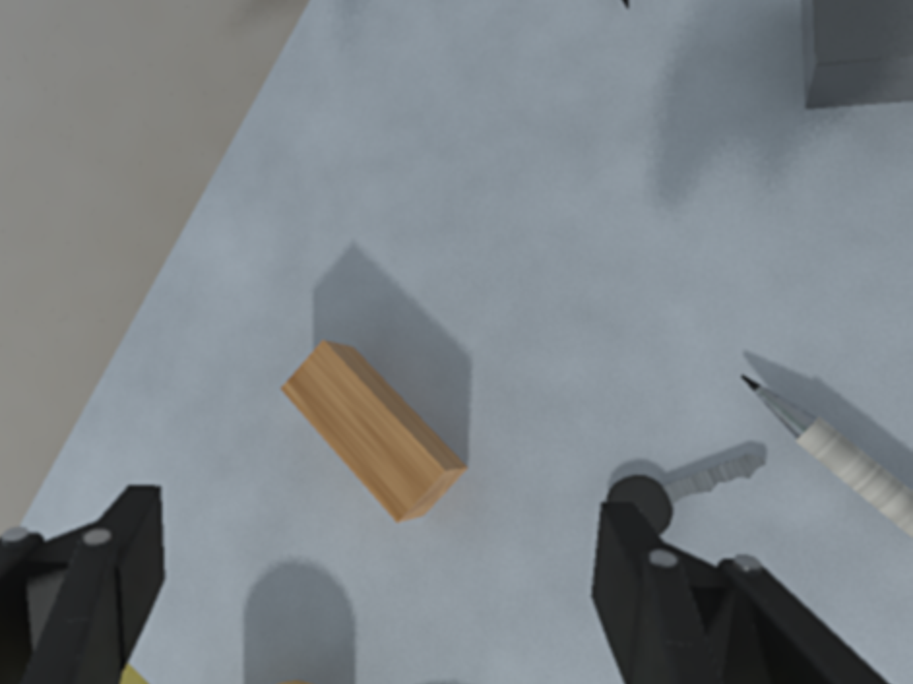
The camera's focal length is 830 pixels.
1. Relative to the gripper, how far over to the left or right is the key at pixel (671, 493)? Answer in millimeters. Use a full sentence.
The left-right offset of the key at pixel (671, 493) with respect to the end effector is 82 millimeters right.
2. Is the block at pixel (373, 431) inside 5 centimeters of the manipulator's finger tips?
no
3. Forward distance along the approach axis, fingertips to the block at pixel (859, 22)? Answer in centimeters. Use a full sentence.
The block at pixel (859, 22) lies ahead of the gripper tips, along the gripper axis, by 6.8 centimeters.
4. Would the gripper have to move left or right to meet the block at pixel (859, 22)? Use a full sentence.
Relative to the gripper, the block at pixel (859, 22) is on the right.
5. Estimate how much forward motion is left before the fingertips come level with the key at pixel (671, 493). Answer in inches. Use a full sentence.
The fingertips would come level with the key at pixel (671, 493) after a forward move of 2.3 inches.
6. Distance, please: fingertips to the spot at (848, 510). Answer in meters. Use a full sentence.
Distance from the claw tips to the spot at (848, 510) is estimated at 0.133 meters.
